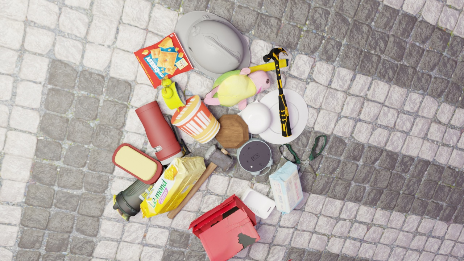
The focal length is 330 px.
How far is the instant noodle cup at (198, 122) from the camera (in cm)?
110.1
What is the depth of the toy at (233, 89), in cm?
109.2
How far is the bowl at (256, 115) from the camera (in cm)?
116.2
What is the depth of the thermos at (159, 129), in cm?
108.9
